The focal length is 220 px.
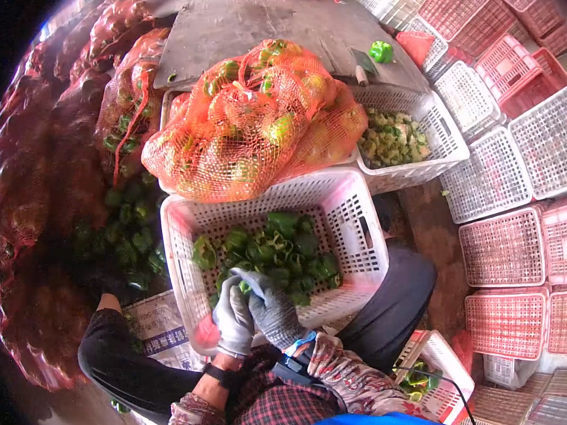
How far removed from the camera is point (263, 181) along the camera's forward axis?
409 mm

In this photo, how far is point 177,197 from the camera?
50.0 centimetres

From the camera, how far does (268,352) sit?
0.43 meters

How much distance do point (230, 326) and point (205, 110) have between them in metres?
0.41

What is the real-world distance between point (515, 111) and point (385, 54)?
2.544 feet

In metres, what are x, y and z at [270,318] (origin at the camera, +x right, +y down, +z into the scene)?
(-0.025, 0.174, 0.340)

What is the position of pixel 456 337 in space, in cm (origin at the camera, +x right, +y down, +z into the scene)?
(84.3, 61.5, 72.7)

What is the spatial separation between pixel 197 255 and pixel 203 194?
1.187 ft

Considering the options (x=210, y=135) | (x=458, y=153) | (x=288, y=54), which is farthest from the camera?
(x=458, y=153)

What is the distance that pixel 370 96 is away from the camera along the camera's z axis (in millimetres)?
771

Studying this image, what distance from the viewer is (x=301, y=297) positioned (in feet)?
2.35

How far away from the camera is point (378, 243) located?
1.870ft

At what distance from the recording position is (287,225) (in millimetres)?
767

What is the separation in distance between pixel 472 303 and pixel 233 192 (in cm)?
125.5

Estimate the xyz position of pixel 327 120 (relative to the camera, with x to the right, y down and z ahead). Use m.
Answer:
(0.089, -0.201, 0.449)

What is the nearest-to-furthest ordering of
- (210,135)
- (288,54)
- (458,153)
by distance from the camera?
1. (210,135)
2. (288,54)
3. (458,153)

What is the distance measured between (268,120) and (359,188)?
35.0 cm

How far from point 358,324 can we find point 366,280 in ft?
0.87

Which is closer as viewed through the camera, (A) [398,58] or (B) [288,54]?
(B) [288,54]

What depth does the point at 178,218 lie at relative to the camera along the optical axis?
596 mm

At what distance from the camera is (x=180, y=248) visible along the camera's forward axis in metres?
0.56

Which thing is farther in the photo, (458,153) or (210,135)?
(458,153)
